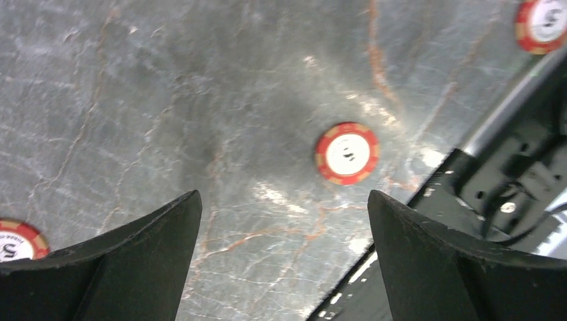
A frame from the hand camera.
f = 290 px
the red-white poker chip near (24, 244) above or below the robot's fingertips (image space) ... below
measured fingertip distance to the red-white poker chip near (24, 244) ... 6.2 inches
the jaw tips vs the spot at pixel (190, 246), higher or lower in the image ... higher
